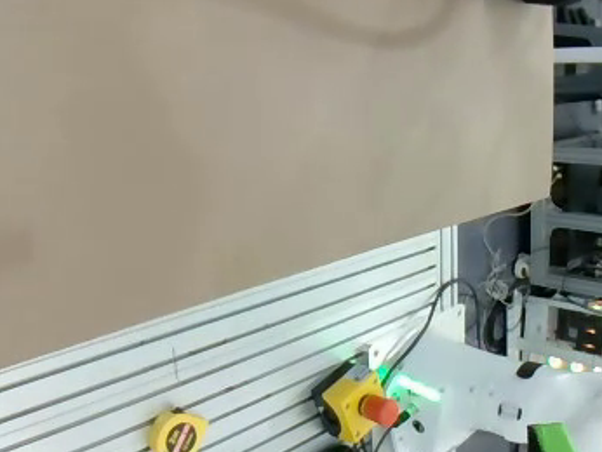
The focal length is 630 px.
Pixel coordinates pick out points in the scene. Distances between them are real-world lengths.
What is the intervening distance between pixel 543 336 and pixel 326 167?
97.73 inches

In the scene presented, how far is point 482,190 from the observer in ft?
2.60

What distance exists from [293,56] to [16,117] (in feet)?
0.84

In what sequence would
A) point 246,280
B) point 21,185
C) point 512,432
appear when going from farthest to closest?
1. point 512,432
2. point 246,280
3. point 21,185

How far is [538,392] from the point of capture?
2.522 ft

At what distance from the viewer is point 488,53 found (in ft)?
2.52

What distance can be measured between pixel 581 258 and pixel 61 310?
8.768ft

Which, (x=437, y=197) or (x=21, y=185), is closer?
(x=21, y=185)

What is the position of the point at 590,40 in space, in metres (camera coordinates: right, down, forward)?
(1.252, -0.837, 2.504)

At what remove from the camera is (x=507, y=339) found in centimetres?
279.6

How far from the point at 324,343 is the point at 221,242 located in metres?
0.34

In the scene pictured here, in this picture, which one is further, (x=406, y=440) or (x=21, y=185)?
(x=406, y=440)

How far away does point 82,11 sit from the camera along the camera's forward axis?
1.370ft

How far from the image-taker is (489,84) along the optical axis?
778mm

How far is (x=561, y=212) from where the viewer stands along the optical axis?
266.3cm

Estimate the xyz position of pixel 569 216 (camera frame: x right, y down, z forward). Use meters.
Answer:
(1.169, -0.055, 2.595)

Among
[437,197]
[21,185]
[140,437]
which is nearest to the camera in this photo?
[21,185]

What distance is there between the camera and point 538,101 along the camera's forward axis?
87.6 centimetres

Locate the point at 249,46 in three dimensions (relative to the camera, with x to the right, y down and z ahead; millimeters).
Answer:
(-44, -152, 521)

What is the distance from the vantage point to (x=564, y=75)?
249.4 cm

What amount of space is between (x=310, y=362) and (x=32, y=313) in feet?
1.51

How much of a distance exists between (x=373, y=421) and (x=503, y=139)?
414 mm

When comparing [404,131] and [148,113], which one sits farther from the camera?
[404,131]
